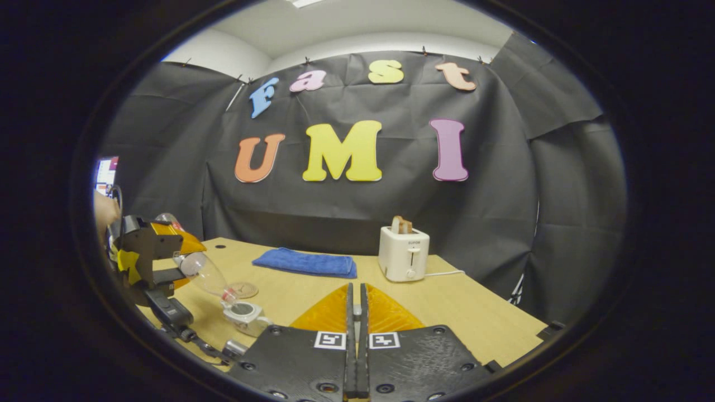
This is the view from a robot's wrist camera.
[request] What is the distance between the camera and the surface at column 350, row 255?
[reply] 807 millimetres
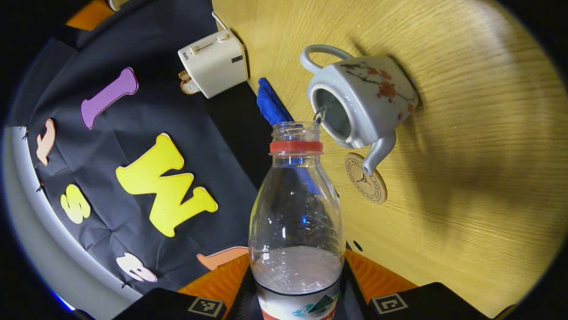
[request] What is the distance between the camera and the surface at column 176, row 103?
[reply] 578 millimetres
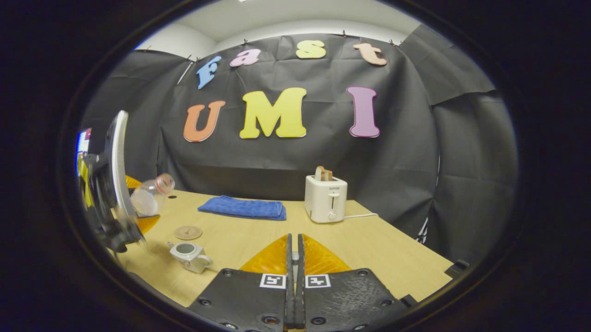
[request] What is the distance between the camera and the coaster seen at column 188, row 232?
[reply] 363 millimetres
